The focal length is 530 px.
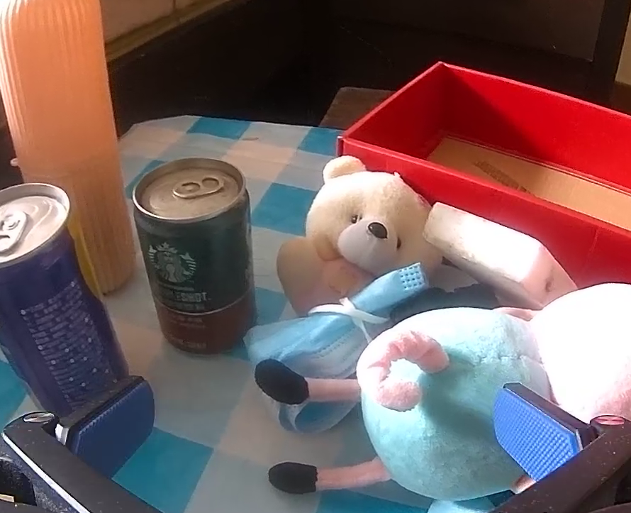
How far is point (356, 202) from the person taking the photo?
29.4cm

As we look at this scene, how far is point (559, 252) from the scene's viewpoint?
29.0 centimetres

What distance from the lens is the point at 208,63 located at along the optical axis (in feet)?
2.10

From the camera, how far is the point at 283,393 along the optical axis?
0.23 meters

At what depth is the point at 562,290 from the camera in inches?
8.62

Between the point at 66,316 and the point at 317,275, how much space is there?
0.433 feet

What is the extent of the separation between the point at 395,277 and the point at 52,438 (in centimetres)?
17.9

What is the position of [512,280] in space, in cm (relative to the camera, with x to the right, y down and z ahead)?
(8.3, 1.0, 21.2)

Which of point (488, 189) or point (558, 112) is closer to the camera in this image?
point (488, 189)

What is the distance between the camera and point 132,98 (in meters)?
0.52

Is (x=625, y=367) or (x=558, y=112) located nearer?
(x=625, y=367)

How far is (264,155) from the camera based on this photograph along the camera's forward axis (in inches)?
17.47

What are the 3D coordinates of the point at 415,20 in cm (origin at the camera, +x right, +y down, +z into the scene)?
(16.0, -38.3, 78.9)

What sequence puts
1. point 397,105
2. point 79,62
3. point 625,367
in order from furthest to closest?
point 397,105 > point 79,62 > point 625,367

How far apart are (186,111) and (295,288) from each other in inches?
16.40

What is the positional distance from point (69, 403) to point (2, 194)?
10.0cm

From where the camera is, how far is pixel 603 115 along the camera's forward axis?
0.38 meters

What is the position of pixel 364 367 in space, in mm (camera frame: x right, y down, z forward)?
(16, 35, 166)

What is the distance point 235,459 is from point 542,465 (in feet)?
0.55

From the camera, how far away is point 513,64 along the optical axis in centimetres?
77.4

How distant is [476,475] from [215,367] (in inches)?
5.93

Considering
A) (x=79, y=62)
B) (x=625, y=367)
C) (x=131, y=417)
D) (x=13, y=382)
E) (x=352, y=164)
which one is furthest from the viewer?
(x=352, y=164)

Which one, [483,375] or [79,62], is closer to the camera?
[483,375]
